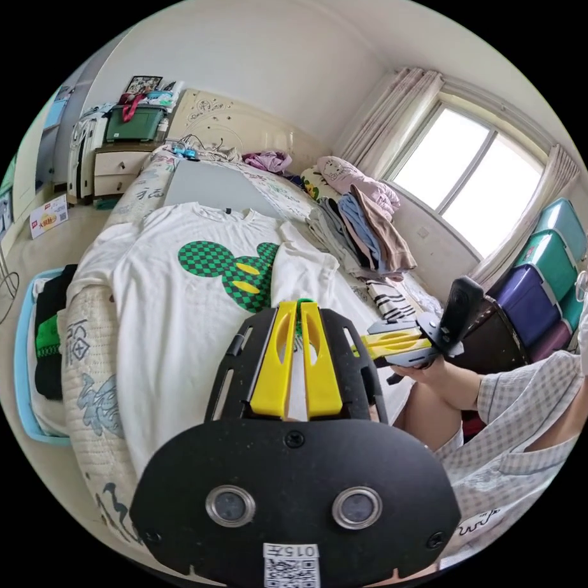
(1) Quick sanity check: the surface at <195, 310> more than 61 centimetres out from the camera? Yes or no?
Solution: No
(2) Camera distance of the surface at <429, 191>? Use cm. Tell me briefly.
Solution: The surface at <429, 191> lies at roughly 148.8 centimetres from the camera.
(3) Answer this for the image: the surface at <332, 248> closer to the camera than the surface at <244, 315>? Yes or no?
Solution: No
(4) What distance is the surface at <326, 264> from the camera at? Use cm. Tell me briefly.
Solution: From the lens, the surface at <326, 264> is about 58.4 centimetres away.
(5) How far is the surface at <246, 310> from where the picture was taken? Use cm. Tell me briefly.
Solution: The surface at <246, 310> is at a depth of 32.2 centimetres.
